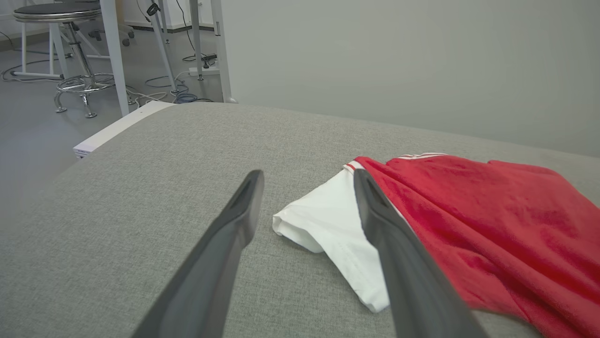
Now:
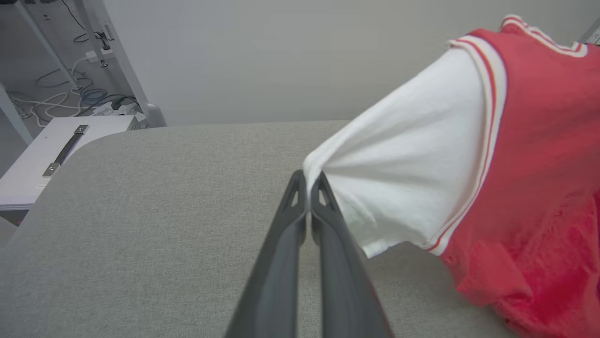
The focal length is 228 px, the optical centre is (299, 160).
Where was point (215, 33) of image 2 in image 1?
[305, 38]
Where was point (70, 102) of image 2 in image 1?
[167, 99]
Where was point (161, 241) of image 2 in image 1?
[217, 176]
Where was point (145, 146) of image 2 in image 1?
[222, 110]
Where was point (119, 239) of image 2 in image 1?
[178, 167]
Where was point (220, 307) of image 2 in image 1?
[259, 251]
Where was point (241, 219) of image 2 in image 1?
[301, 178]
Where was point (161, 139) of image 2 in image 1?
[238, 108]
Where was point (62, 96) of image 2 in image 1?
[162, 95]
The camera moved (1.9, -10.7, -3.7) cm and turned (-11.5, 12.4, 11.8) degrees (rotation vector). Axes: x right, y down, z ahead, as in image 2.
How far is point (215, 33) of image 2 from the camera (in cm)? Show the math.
Match in image 1: (305, 38)
Lens distortion: small
With the camera's turn undone = (305, 38) rotated by (11.5, -12.4, -11.8) degrees = (217, -27)
Parallax in y = -27 - 33 = -60 px
Pixels from centre = -27 - 160 = -187 px
Depth = (focal length · move down - pixels from centre · move ahead) / parallax = (228 · (-10.7) - (-187) · (-3.7)) / (-60) = (-2439.6 - 691.9) / (-60) = -3131.5 / (-60) = 52.2 cm
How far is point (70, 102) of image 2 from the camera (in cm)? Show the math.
Match in image 1: (167, 99)
Lens distortion: too large to triangulate
Depth ≈ 102.7 cm
